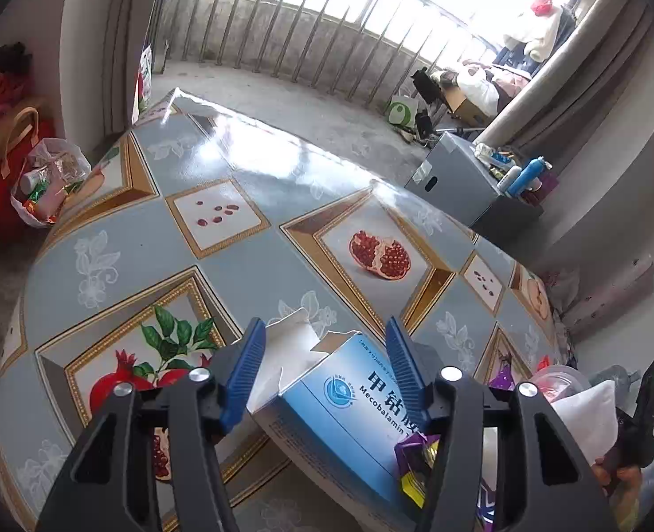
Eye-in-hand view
what depth is the blue box at (348,412) at
[A] 10.8 cm
[B] 22.0 cm
-> A
What's the distance to the spot at pixel (430,77) from the camera position?
[A] 124.0 cm
[B] 269.6 cm
-> A
Could you tell me how far apart the spot at pixel (526,171) and the blue box at (348,412) really are?
[A] 101.3 cm
[B] 38.4 cm
[C] 164.6 cm
[D] 62.3 cm
-> A
Is it the spot at pixel (304,451) or the spot at pixel (347,25) that's closer to the camera?
[A] the spot at pixel (304,451)
[B] the spot at pixel (347,25)
-> A
From the camera's viewpoint, is the spot at pixel (526,171) closer in than the spot at pixel (222,287)?
[A] No
[B] Yes
-> A
Which lies at a shorter distance from the camera: the spot at pixel (534,124) or the spot at pixel (221,110)?
[A] the spot at pixel (221,110)
[B] the spot at pixel (534,124)
-> A
